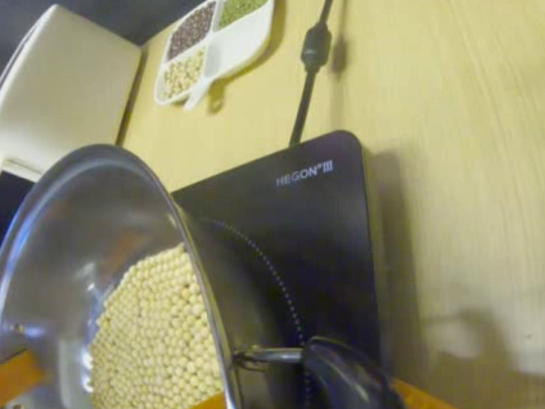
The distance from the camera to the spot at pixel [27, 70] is 37.6cm.
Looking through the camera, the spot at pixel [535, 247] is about 16.6cm away.
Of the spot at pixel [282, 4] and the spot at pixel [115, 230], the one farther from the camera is the spot at pixel [282, 4].
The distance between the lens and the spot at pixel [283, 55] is 33.4cm.
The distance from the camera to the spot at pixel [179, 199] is 26.5cm.
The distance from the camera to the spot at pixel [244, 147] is 32.2cm.
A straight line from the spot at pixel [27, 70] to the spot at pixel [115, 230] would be 28.3cm long.
